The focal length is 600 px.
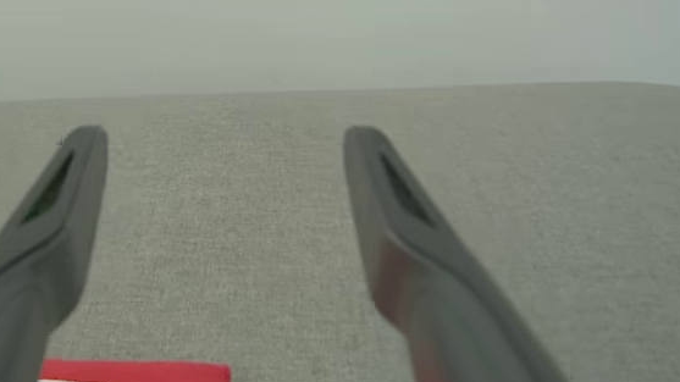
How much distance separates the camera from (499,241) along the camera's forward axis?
0.342 m

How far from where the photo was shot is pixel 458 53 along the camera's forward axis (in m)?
0.650

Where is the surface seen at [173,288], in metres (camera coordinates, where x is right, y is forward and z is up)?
(-0.082, 0.295, -0.048)

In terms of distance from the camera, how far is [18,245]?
7.5 cm

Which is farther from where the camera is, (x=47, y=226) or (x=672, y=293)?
(x=672, y=293)

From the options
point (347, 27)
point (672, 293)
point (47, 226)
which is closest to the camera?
point (47, 226)

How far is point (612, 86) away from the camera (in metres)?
0.530

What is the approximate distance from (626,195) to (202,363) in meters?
0.270

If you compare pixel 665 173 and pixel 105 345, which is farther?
pixel 665 173

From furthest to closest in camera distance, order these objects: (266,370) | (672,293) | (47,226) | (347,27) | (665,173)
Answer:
(347,27), (665,173), (672,293), (266,370), (47,226)

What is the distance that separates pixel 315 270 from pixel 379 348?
0.177 ft

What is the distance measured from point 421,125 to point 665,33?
344 millimetres

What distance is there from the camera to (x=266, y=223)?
1.122 ft

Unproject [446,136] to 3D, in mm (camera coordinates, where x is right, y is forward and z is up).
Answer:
(72, 445, 40)

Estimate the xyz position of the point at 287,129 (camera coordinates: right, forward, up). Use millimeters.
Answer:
(-39, 448, 46)

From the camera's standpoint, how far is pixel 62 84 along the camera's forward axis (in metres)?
0.644

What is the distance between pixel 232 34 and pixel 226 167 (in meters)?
0.279

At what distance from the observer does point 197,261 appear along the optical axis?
31.2cm

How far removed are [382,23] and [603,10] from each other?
0.700 ft

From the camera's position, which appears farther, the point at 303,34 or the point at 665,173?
the point at 303,34

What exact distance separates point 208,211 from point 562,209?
0.199 metres

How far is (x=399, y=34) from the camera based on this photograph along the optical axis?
0.636m

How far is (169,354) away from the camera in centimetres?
26.3
